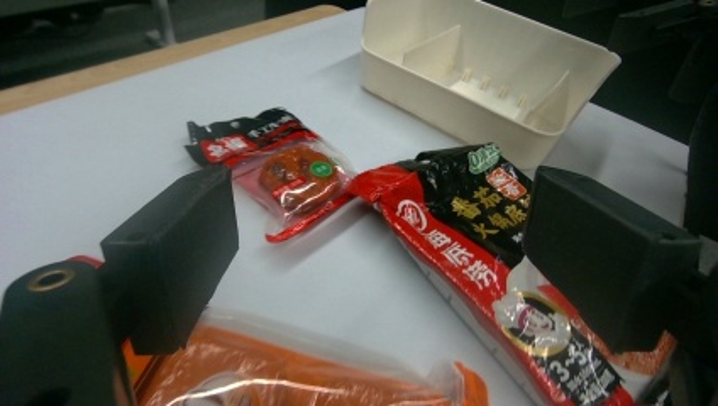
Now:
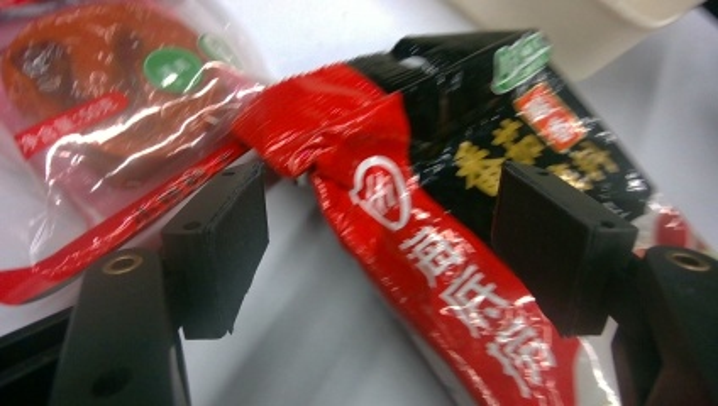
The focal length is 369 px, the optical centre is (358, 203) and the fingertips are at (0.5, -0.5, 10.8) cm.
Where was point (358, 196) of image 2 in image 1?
[400, 215]
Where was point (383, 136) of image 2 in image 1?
[411, 190]
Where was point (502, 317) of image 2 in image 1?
[469, 260]
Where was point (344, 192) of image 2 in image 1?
[394, 211]
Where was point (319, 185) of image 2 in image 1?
[383, 207]
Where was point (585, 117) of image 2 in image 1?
[528, 183]
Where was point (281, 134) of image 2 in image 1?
[365, 188]
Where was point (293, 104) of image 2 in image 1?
[369, 179]
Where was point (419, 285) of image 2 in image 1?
[431, 248]
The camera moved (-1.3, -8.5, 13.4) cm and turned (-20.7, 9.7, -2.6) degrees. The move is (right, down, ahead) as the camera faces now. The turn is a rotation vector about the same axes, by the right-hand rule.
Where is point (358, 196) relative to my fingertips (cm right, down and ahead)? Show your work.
Match in image 1: (400, 215)
Lens distortion: small
With the camera's turn undone = (400, 215) rotated by (20.7, -9.7, 2.6) degrees = (340, 78)
Shift in y = 78 - 196 = -118 px
Pixels from centre = 78 - 203 = -125 px
Depth = (focal length * move down - pixels from centre * move ahead) / shift = (369 * (-8.5) - (-125) * 13.4) / (-118) = (-3136.5 - (-1675)) / (-118) = -1461.5 / (-118) = 12.4 cm
Right of the camera = (x - centre x) * depth / focal length = (358 - 358) * 12.4 / 369 = 0.0 cm
Down from the camera = (y - centre y) * depth / focal length = (196 - 203) * 12.4 / 369 = -0.2 cm
From the fingertips = (right, down, depth) - fingertips = (0.0, -0.2, 12.4) - (0.5, -0.5, 10.8) = (-0.5, 0.3, 1.6) cm
If I closed now, would that point be between the fingertips? maybe
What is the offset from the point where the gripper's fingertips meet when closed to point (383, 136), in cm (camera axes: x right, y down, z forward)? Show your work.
Match in image 1: (411, 190)
Lens distortion: small
With the camera's turn undone = (411, 190) rotated by (20.7, -9.7, 2.6) degrees = (353, 50)
Shift in y = 50 - 136 = -86 px
Pixels from centre = 50 - 203 = -153 px
Depth = (focal length * move down - pixels from centre * move ahead) / shift = (369 * (-8.5) - (-153) * 13.4) / (-86) = (-3136.5 - (-2050.2)) / (-86) = -1086.3 / (-86) = 12.6 cm
Right of the camera = (x - centre x) * depth / focal length = (383 - 358) * 12.6 / 369 = 0.9 cm
Down from the camera = (y - centre y) * depth / focal length = (136 - 203) * 12.6 / 369 = -2.3 cm
From the fingertips = (right, down, depth) - fingertips = (0.9, -2.3, 12.6) - (0.5, -0.5, 10.8) = (0.4, -1.8, 1.8) cm
If I closed now, would that point be between the fingertips? no
